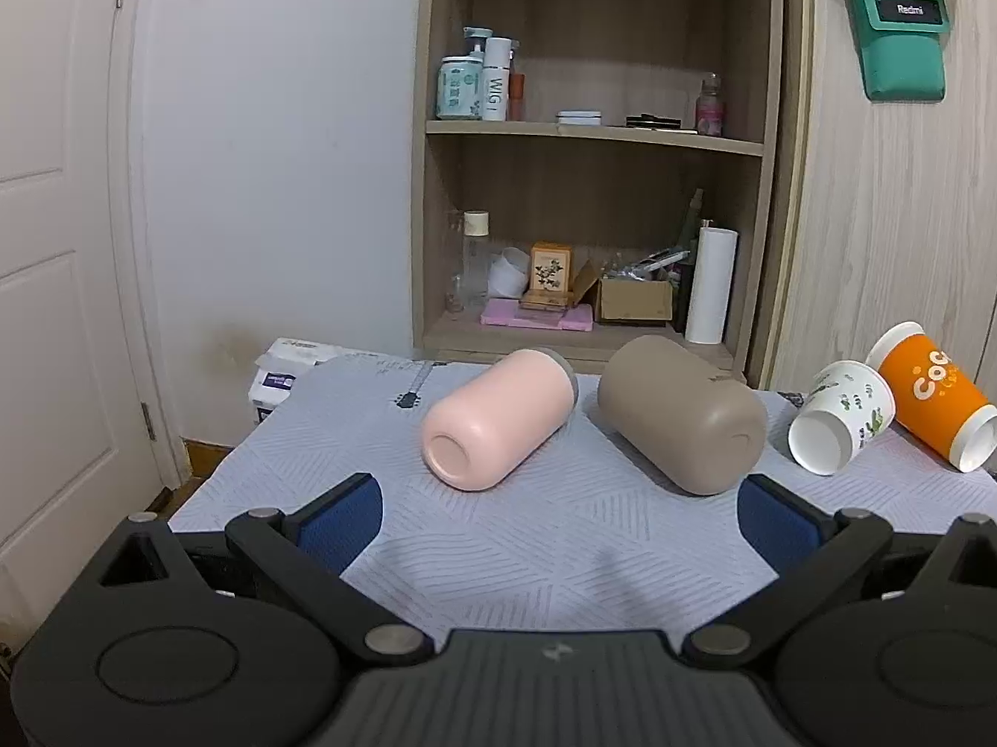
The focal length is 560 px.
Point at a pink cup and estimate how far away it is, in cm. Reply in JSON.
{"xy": [482, 428], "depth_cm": 31.1}
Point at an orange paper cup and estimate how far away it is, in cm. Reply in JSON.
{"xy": [942, 408], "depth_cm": 37.4}
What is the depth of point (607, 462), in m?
0.372
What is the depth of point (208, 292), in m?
1.169
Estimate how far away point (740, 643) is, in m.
0.058
